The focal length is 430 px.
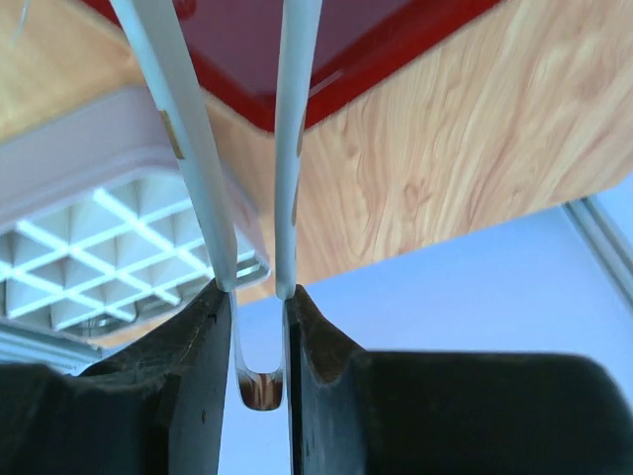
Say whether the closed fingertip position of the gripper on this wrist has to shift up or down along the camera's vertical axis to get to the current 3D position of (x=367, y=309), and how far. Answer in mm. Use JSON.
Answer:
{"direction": "down", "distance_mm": 82}

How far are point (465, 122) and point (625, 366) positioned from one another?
0.407 m

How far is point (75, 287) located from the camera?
0.274 m

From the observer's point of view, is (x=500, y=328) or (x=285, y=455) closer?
(x=285, y=455)

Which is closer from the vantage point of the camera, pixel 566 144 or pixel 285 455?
pixel 566 144

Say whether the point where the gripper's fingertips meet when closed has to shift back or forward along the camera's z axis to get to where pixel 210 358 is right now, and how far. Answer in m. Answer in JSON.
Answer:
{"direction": "back", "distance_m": 0.045}

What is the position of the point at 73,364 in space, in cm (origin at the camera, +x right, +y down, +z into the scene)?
(-35.5, 18.6, 58.7)

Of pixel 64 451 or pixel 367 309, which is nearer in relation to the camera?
pixel 64 451

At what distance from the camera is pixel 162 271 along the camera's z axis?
304 mm

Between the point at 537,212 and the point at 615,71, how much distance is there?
0.313 m

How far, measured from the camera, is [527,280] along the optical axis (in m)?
0.595

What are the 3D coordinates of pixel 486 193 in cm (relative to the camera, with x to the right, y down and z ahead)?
(18.0, -4.7, 47.3)

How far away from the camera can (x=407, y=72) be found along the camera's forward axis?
0.271m

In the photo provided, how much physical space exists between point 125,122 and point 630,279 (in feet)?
2.039

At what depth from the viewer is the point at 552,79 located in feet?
1.067

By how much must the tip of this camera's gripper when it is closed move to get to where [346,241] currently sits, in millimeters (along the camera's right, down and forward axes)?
(53, -12, 333)

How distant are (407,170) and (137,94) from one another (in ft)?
0.792

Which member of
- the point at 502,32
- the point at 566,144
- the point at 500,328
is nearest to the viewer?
the point at 502,32

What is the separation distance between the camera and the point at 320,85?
0.249 metres

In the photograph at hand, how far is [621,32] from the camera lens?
300 mm

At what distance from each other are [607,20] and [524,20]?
6.6 centimetres

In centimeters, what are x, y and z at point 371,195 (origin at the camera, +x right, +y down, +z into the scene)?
(5.0, -3.9, 40.2)

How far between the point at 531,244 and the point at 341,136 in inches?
16.50

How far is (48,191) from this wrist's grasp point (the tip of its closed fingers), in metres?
0.125

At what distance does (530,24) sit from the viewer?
26.7 cm

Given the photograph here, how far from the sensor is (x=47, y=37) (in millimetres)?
176

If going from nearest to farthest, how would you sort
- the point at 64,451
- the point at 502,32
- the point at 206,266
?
the point at 64,451 → the point at 502,32 → the point at 206,266
